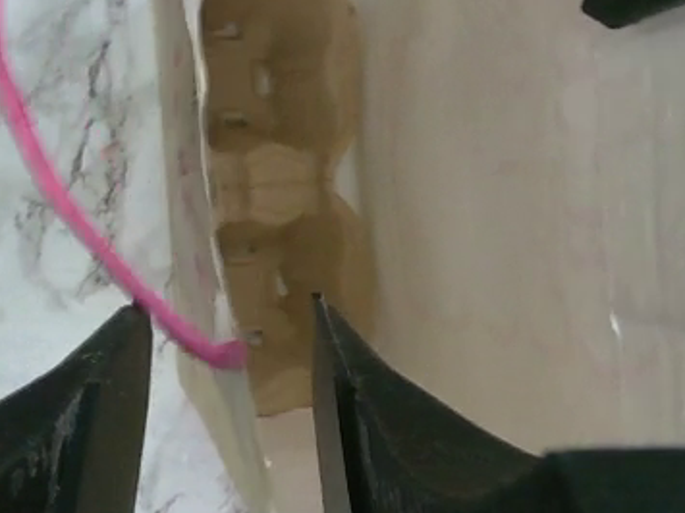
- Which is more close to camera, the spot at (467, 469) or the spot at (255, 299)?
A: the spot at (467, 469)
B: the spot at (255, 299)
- A
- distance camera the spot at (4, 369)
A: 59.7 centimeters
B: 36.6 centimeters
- B
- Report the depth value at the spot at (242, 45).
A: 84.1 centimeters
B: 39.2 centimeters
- B
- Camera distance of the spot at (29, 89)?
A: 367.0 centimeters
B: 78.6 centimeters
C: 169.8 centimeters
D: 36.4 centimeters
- D
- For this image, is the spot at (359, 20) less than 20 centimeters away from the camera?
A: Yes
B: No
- B
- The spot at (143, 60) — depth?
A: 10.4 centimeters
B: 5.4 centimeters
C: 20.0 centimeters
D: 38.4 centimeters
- D
